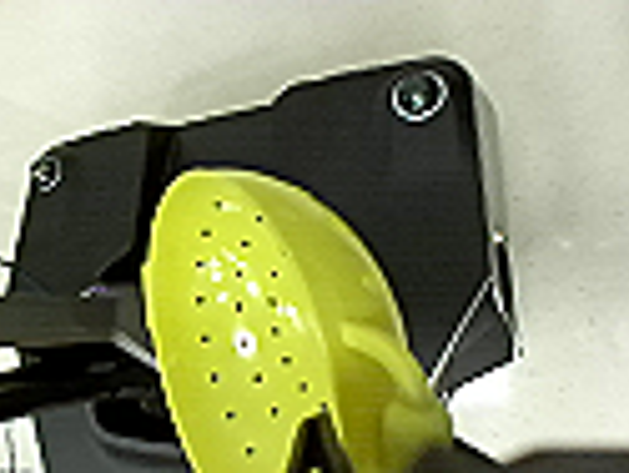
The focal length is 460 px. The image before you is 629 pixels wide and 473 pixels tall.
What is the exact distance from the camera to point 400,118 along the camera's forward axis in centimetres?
47.5

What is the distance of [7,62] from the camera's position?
47.32 inches

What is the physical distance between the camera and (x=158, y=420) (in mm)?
520

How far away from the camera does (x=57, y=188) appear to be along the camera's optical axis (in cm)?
65.5

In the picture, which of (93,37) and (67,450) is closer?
(67,450)

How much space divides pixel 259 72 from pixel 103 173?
40.3cm

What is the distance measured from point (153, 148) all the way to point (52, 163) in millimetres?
162

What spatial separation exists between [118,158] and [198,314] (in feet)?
1.60

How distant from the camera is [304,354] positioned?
0.19m

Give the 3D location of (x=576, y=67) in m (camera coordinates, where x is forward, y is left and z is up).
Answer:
(0.691, -0.394, 0.254)

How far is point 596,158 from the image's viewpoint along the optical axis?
0.66 metres

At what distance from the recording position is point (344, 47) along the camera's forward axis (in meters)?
0.84

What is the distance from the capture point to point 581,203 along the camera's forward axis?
662 millimetres

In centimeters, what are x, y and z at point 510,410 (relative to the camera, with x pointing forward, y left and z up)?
(65.6, -28.1, -25.0)

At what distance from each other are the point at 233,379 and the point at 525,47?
28.72 inches

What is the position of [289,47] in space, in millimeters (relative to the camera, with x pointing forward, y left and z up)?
(882, 49, 367)

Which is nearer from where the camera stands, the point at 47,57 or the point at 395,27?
the point at 395,27

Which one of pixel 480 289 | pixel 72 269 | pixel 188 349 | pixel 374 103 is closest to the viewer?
pixel 188 349

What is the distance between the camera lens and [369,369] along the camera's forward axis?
0.14 metres

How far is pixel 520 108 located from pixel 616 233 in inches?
9.08

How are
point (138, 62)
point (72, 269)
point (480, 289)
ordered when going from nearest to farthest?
point (480, 289) < point (72, 269) < point (138, 62)

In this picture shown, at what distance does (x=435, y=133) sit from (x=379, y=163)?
6.2 centimetres

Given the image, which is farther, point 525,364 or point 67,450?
point 525,364
